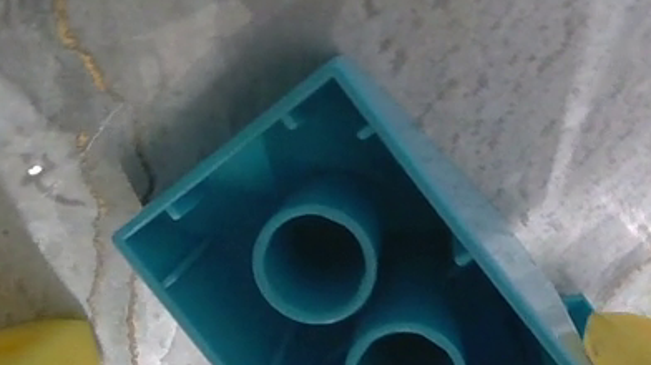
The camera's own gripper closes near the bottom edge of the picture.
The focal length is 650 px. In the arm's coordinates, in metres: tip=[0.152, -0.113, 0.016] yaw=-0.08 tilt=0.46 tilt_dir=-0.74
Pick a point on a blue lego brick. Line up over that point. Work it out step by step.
Blue lego brick: pixel (364, 301)
Going straight down, the gripper lands at: (336, 348)
Error right in the image ~ 0.000 m
Error up in the image ~ 0.025 m
Image right, in the arm's axes = (cos(yaw), sin(yaw)) = (cos(-0.08), sin(-0.08)) = (0.997, -0.080)
Image up, in the arm's axes = (-sin(yaw), cos(yaw)) = (0.080, 0.997)
Move = error right * image right + error up * image up = 0.000 * (0.997, -0.080) + 0.025 * (0.080, 0.997) = (0.002, 0.025) m
Goal = tip + move = (0.152, -0.113) + (0.002, 0.025) = (0.154, -0.088) m
Distance to move = sqrt(0.002**2 + 0.025**2) = 0.025 m
Lined up before moving (within 0.02 m)? 0.025 >= 0.02, so no
